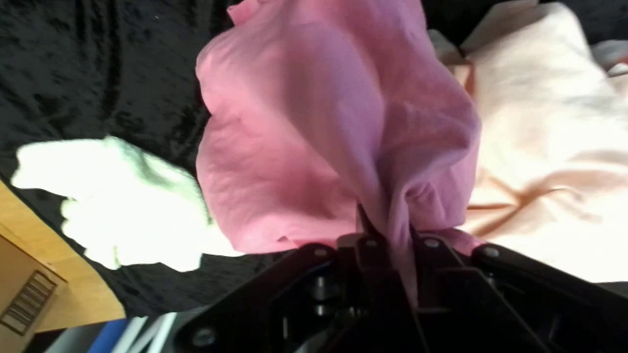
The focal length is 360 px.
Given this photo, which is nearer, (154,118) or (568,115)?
(568,115)

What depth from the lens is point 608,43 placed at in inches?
11.72

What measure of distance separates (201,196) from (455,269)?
0.337m

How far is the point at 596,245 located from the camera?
25.6 cm

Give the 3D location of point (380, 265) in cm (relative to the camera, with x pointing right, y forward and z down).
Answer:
(2.1, 11.3, 2.7)

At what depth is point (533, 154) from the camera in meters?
0.255

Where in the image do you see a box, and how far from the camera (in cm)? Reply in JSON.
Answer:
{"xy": [24, 267], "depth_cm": 48.9}

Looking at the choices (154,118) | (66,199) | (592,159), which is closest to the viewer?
(592,159)

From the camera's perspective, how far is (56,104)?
342 millimetres

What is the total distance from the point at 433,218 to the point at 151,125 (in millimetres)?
310

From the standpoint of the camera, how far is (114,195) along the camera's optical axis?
37.1cm

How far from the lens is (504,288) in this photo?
11.5cm

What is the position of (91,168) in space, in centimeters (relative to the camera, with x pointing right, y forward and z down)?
(-22.6, 36.5, -1.0)

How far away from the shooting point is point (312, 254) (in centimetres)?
11.9

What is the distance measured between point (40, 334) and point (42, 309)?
0.309 metres

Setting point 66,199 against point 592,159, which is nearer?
point 592,159

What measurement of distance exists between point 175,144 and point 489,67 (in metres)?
0.297

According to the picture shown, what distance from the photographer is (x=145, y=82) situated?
33.0 centimetres
